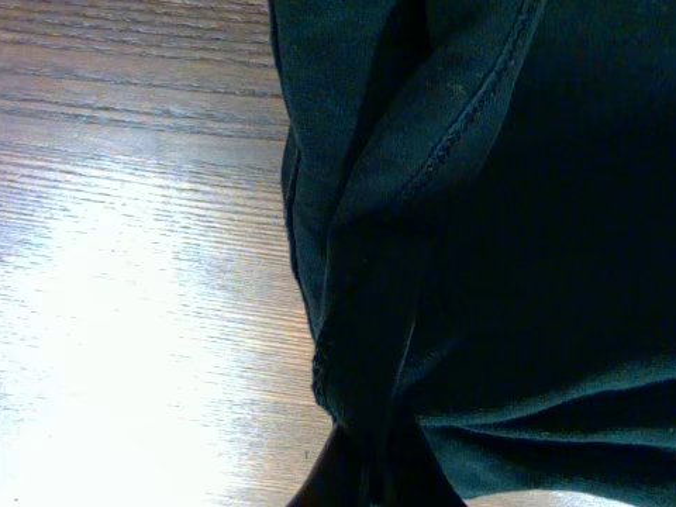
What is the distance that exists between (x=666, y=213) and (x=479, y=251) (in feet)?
0.177

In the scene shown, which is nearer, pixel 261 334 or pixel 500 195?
pixel 500 195

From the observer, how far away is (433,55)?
0.353ft

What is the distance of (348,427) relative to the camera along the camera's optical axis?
3.00 inches

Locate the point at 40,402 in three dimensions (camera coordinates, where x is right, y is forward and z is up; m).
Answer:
(-0.130, 0.212, -0.065)

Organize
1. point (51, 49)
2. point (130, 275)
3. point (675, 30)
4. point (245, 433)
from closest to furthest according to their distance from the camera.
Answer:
point (675, 30)
point (51, 49)
point (130, 275)
point (245, 433)

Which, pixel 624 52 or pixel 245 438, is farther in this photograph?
pixel 245 438

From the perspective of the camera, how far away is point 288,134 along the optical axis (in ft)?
0.424

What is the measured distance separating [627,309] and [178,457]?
0.202 m

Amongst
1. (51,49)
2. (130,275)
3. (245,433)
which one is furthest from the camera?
(245,433)

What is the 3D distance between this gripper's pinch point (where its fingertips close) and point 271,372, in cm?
9.4

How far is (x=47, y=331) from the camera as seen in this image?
0.187m

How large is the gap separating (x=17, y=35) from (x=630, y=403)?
8.70 inches

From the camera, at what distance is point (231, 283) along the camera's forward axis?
0.528 feet

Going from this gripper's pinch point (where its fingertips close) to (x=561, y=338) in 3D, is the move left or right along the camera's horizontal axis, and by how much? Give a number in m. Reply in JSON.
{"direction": "right", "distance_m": 0.064}

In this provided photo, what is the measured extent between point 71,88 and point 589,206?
14.9cm

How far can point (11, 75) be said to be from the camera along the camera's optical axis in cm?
13.3

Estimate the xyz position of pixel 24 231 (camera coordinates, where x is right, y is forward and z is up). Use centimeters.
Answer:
(-10.4, 16.2, 0.7)

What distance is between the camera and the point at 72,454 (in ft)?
0.761

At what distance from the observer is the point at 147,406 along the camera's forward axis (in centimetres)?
20.4

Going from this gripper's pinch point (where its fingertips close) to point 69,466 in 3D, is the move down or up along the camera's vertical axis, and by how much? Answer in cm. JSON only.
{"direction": "down", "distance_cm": 7.2}

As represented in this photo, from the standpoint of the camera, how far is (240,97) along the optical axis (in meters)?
0.126

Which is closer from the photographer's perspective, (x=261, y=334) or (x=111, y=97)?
(x=111, y=97)

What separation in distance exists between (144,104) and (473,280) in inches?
4.27

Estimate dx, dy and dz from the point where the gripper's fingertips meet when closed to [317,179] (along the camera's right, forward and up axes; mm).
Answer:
(-13, 33, 54)

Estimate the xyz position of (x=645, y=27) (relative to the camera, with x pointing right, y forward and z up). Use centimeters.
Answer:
(7.2, 10.0, 5.3)

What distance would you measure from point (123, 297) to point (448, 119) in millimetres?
130
